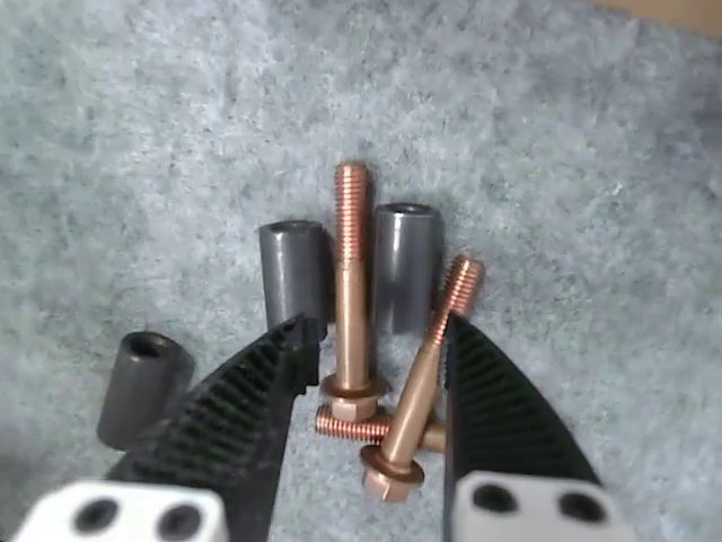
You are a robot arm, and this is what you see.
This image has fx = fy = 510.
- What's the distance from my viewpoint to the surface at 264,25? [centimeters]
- 13.6cm
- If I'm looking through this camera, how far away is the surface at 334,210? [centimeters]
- 14.7cm
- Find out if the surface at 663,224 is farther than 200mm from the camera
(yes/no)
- no
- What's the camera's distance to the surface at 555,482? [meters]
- 0.077m
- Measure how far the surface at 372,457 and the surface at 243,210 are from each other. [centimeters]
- 8.2cm
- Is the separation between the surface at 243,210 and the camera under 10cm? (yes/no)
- no
